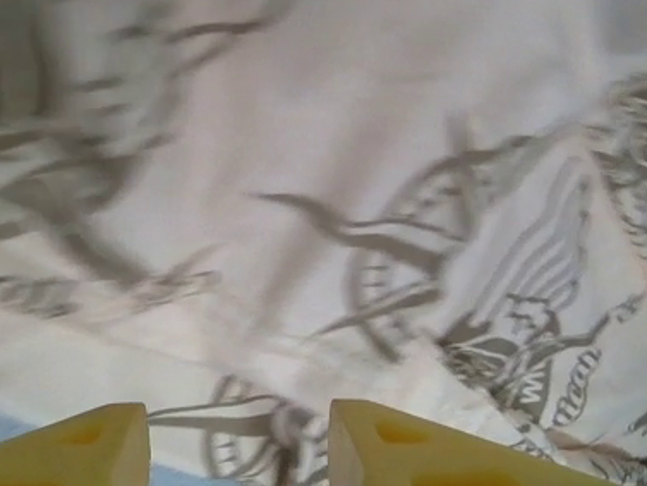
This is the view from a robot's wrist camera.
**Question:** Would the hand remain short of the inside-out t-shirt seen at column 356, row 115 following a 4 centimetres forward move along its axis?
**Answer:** yes

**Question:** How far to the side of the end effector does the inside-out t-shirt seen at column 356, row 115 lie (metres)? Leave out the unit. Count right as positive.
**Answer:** +0.029

